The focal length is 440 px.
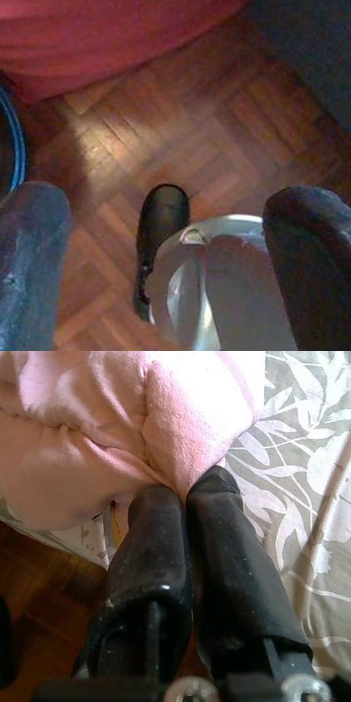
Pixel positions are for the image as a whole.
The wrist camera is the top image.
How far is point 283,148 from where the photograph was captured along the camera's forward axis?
2.129 feet

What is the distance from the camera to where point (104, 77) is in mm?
609

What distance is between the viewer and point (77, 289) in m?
0.637

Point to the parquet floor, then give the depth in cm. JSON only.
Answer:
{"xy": [145, 138], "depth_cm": 63.9}

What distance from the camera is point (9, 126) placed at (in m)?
0.434

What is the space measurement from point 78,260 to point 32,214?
583 millimetres

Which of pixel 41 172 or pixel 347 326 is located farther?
pixel 41 172

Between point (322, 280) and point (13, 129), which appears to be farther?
point (13, 129)

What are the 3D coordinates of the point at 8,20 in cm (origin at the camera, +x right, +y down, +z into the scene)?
(-14.8, -13.7, 37.2)

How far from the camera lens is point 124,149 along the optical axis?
63.7 cm

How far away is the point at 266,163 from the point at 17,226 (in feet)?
1.960

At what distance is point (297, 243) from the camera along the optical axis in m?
0.090

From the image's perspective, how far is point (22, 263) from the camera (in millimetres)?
65

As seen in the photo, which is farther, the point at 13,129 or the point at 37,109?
the point at 37,109

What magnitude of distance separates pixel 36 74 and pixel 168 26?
169 mm

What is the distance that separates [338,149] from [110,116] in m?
0.335

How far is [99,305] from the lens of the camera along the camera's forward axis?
63.9 cm

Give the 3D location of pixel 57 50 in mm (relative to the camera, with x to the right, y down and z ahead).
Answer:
(-129, -135, 462)
